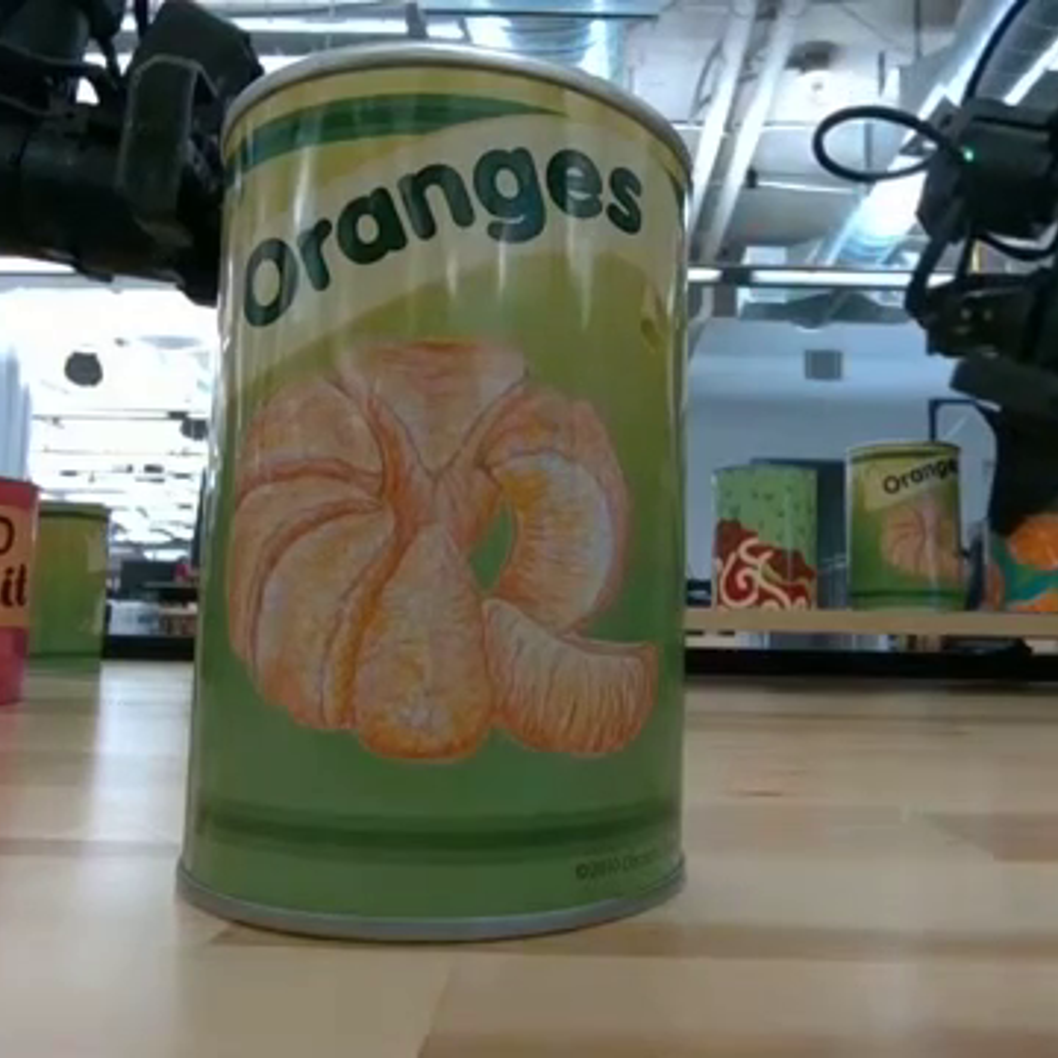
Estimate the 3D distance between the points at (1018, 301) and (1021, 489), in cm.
10.2
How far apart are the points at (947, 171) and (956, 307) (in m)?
0.074
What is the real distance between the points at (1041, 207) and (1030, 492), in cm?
15.2
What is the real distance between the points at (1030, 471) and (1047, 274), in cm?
10.4
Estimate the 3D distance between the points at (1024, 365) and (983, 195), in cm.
11.8
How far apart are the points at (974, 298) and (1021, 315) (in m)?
0.026
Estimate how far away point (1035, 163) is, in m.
0.499
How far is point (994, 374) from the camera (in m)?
0.464
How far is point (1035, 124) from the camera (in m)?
0.519
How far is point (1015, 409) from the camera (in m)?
0.459
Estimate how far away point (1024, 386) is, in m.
0.456
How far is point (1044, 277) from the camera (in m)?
0.509
